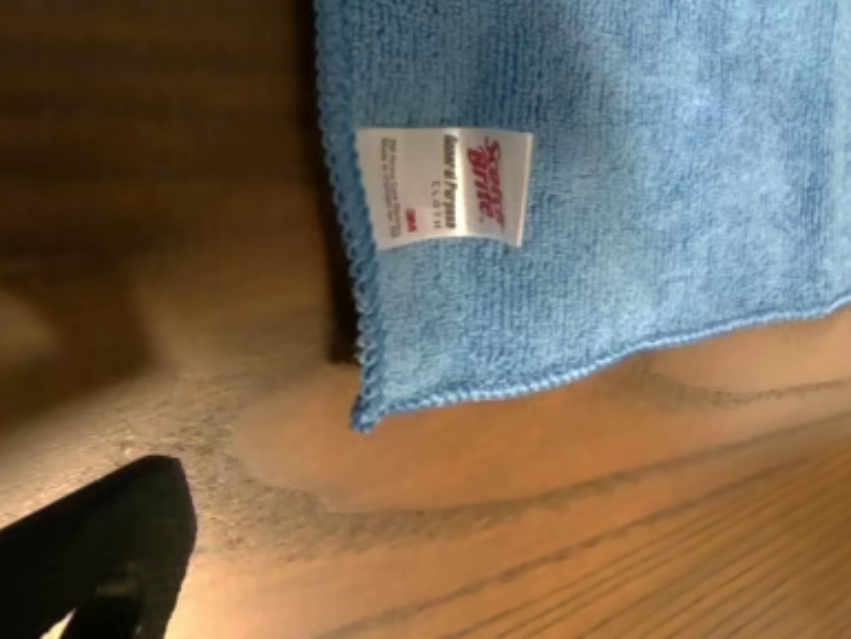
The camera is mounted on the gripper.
Operator: How far away from the fingertips is the small white tag @ (445, 173)? Tell me briefly.
Robot: The gap from the gripper tips to the small white tag @ (445, 173) is around 2.5in.
Operator: if the hand moves 9.4in straight ahead, does it still fall short of the cloth @ (765, 21)
Answer yes or no.
Robot: no
Operator: which way to nudge the arm for the cloth @ (765, 21), left or right
Tell me briefly.
Robot: In this image, the cloth @ (765, 21) sits on the gripper's right.
